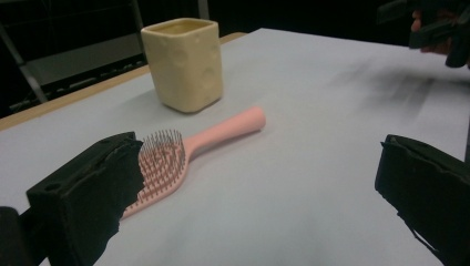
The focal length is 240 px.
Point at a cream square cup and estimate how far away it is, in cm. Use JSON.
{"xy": [182, 41], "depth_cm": 28.4}
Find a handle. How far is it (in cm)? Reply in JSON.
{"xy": [247, 122], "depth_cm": 28.6}
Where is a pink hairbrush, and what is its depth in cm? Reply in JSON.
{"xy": [166, 152], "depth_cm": 25.1}
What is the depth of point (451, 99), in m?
0.34
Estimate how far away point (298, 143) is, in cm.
28.5
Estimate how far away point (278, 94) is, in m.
0.38
